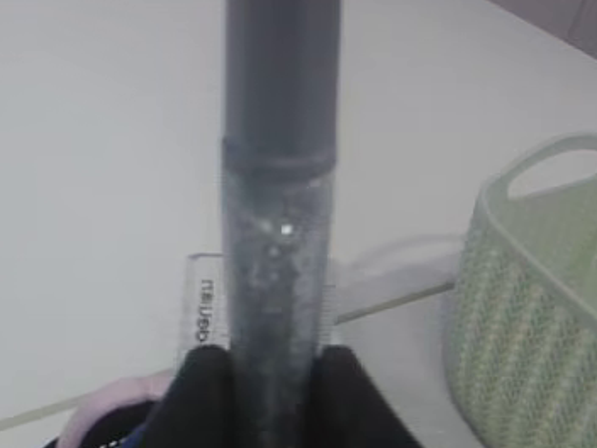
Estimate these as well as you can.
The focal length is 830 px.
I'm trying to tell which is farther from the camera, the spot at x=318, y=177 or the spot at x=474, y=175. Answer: spot at x=474, y=175
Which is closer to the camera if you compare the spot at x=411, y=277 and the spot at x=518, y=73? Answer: spot at x=411, y=277
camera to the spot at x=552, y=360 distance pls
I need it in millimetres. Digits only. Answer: 290
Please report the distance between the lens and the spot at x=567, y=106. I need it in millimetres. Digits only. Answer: 654
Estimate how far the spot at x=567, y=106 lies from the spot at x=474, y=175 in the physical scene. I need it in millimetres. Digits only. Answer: 168
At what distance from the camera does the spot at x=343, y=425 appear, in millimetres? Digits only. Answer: 95
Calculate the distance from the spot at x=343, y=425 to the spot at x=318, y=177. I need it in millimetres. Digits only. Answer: 28
